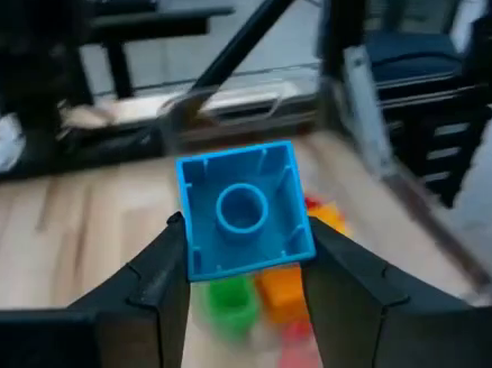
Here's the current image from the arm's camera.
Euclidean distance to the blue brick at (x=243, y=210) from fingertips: 1.1 centimeters.
